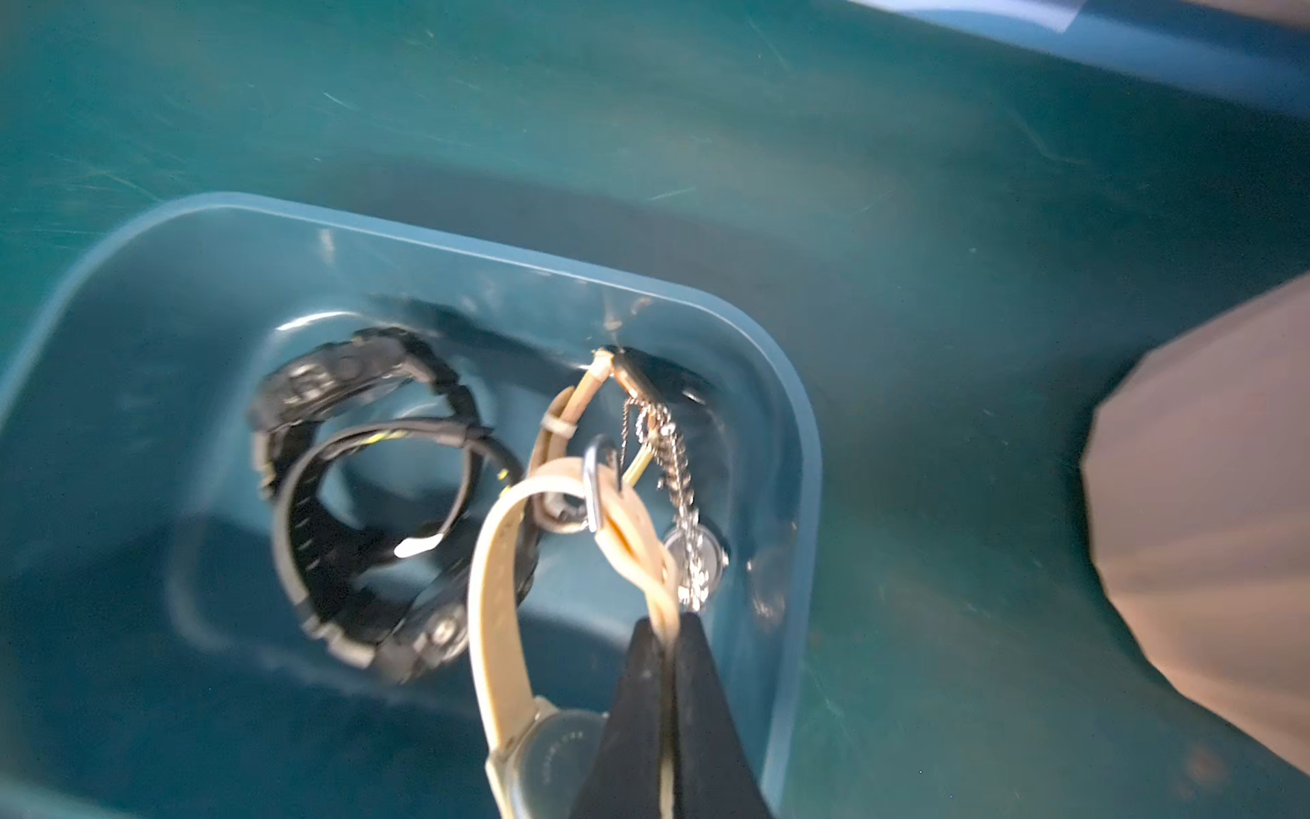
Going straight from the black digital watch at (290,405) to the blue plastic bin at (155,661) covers nine centimetres.
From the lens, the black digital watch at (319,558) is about fifteen centimetres away.
